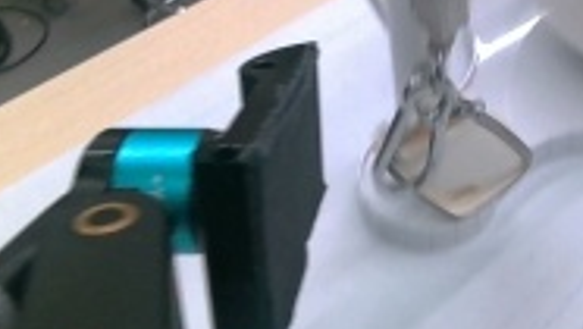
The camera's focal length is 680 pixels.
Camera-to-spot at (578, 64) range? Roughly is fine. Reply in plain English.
The range from the camera to the spot at (578, 64) is 30 cm.

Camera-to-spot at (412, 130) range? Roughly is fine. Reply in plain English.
The range from the camera to the spot at (412, 130) is 23 cm.

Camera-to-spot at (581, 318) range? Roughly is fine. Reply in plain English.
The range from the camera to the spot at (581, 318) is 24 cm.

